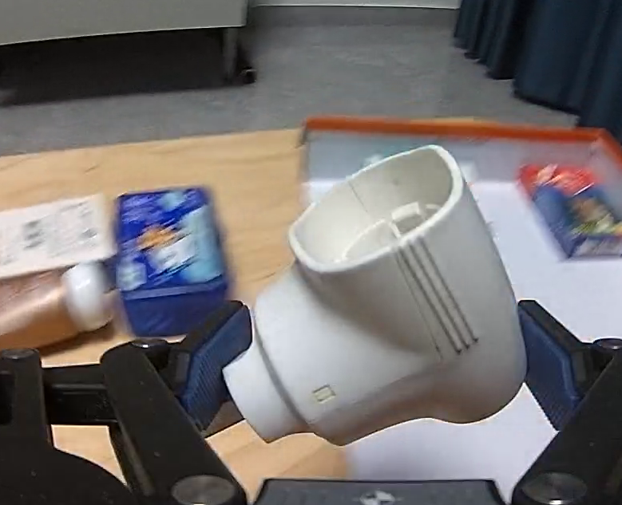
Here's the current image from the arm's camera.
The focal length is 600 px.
<question>From where this photo was taken, how far away is the table @ (9, 184), in m?</question>
<answer>around 0.386 m</answer>
<question>Nearer to camera: the point at (128, 335), or the point at (539, 21)?</question>
<answer>the point at (128, 335)</answer>
<question>What's the spatial distance between the table @ (9, 184) and the point at (8, 21), in m?</question>
<answer>around 0.858 m</answer>
<question>Estimate depth: the point at (489, 433). Use m.</question>
<answer>around 0.264 m</answer>
